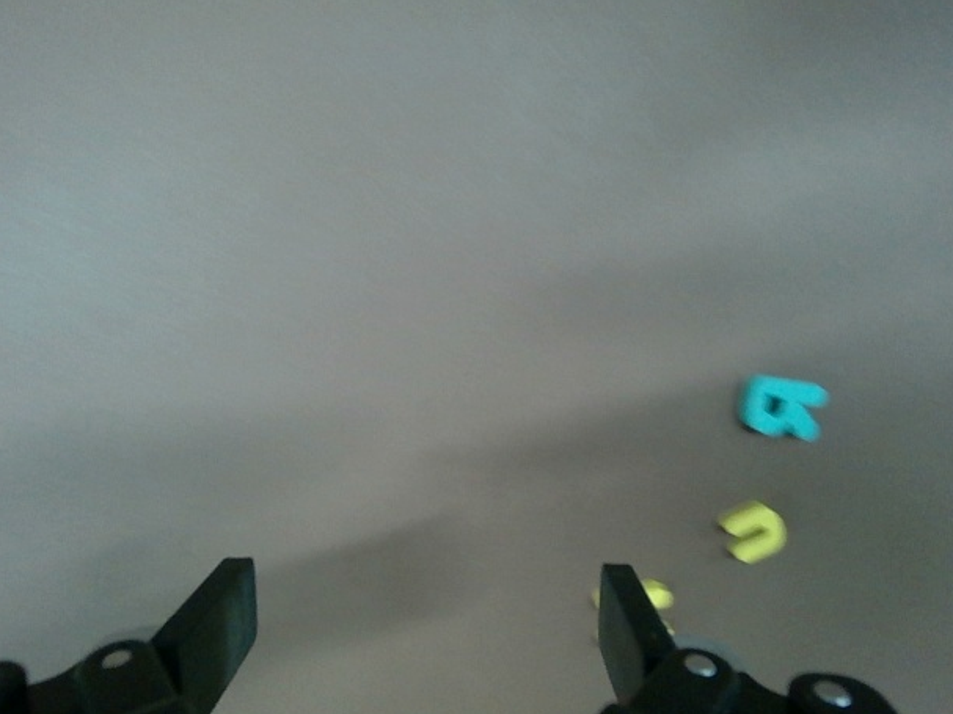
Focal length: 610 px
Relative to my fingertips, how far to the side is the teal letter at pixel (784, 404)?
153 millimeters to the right, roughly.

How far ahead of your fingertips is the teal letter at pixel (784, 404), counting only the way the gripper faces?
Estimated 112 millimeters.

To aim the TCP right at the teal letter at pixel (784, 404), is that up or down in the image?
Up, as the camera sees it.

